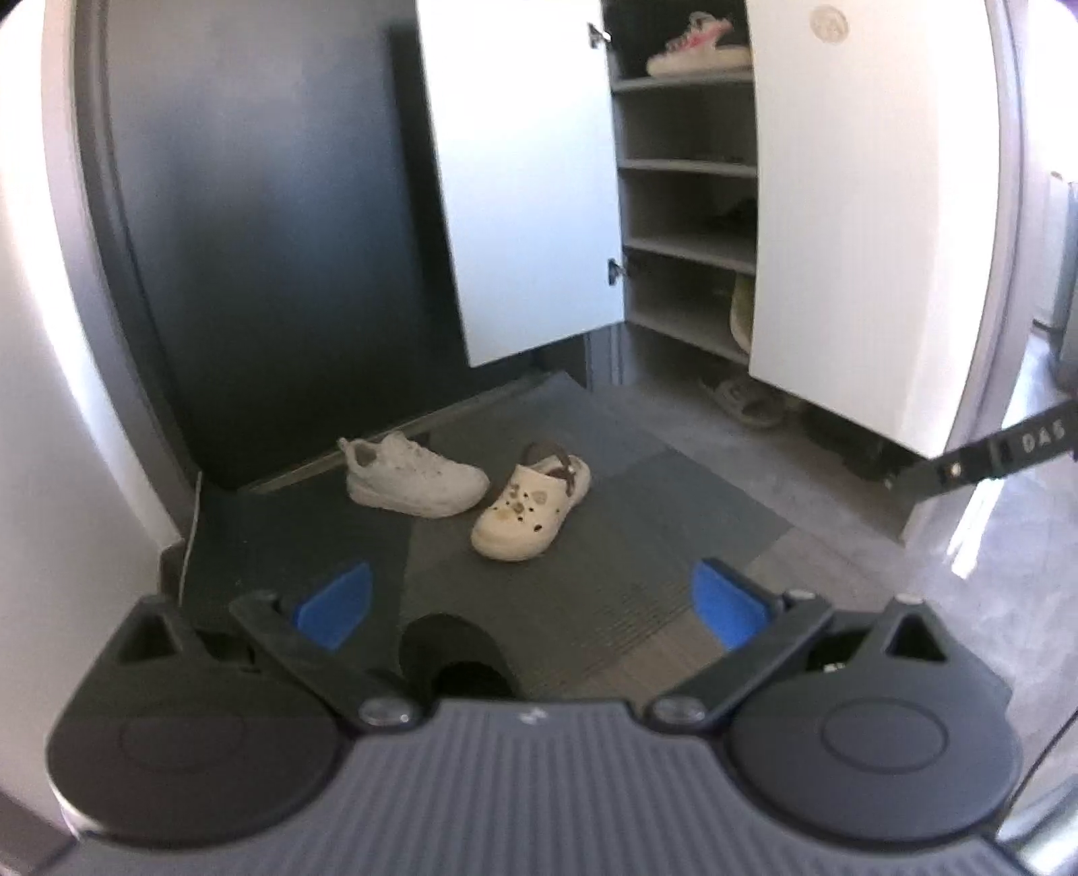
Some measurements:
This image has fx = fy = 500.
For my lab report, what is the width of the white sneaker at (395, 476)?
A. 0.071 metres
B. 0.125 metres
B. 0.125 metres
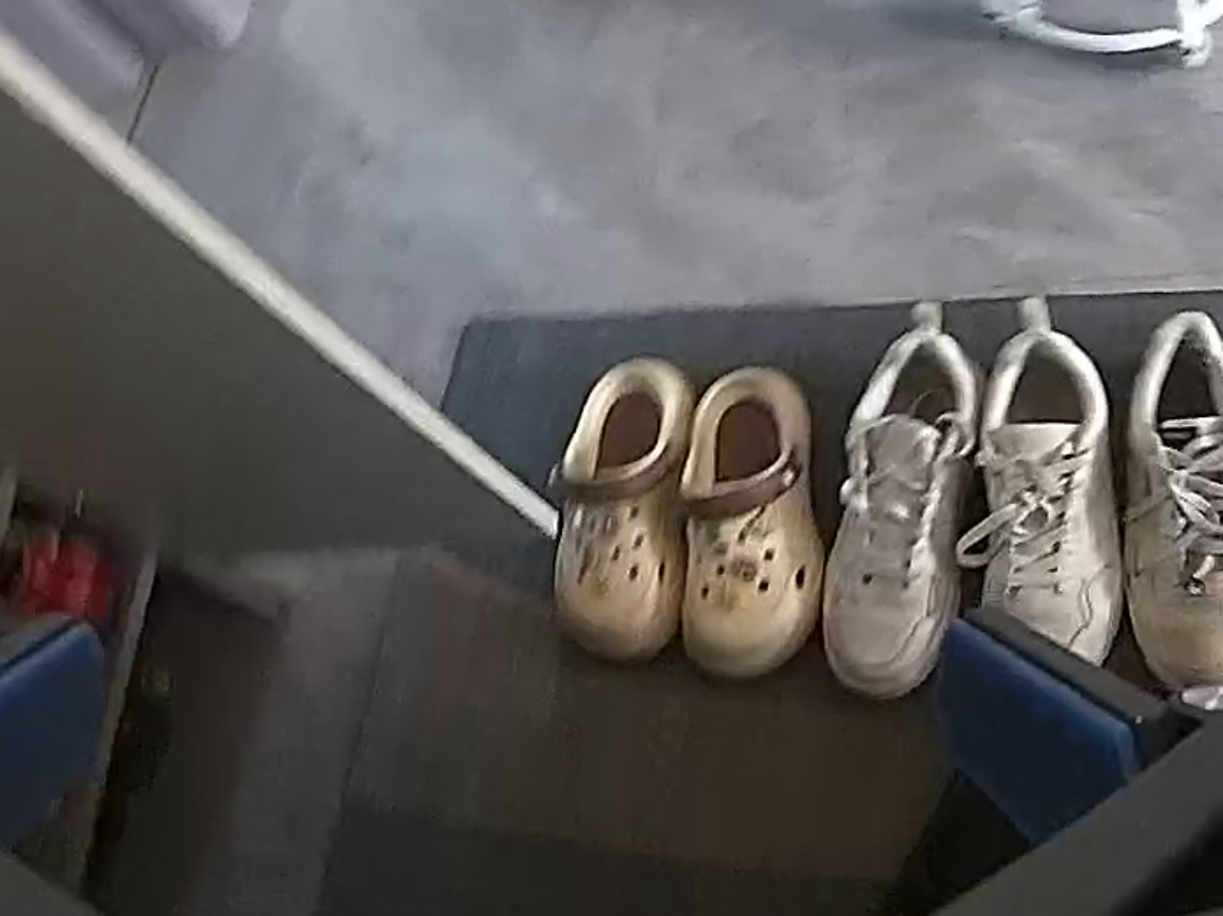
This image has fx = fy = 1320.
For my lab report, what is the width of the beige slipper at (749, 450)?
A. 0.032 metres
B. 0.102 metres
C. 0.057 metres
B. 0.102 metres
